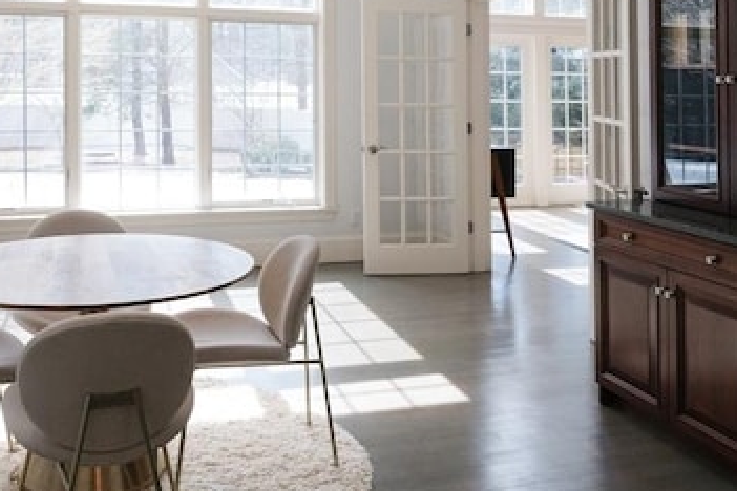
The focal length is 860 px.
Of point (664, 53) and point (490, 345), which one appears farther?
point (490, 345)

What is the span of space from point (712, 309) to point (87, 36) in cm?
464

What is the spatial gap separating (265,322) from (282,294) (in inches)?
5.0

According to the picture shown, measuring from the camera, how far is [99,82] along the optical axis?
6023 millimetres

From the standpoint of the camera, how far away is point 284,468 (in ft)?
9.64

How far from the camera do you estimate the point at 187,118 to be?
6336 millimetres

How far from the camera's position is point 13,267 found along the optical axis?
9.11ft

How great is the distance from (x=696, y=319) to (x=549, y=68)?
776 centimetres

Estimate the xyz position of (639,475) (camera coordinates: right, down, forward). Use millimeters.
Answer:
(907, 775, 3057)

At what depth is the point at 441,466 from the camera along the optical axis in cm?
307

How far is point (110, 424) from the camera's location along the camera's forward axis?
2029 mm

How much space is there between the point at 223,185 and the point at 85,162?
3.45ft

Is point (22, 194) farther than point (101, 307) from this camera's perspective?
Yes

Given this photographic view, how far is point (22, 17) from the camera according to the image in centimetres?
577

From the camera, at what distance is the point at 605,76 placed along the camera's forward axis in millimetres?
4789

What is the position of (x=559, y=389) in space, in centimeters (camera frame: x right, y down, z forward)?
(84, 63, 395)

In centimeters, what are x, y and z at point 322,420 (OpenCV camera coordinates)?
(-19, 69, 343)

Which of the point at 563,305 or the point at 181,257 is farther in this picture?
the point at 563,305

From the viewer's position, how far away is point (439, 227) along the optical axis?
6646 mm

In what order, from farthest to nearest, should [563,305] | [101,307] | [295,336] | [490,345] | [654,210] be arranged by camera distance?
[563,305], [490,345], [654,210], [295,336], [101,307]

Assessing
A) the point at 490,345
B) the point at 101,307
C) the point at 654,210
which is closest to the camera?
the point at 101,307

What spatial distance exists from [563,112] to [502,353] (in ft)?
22.3

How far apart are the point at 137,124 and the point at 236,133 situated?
2.47ft
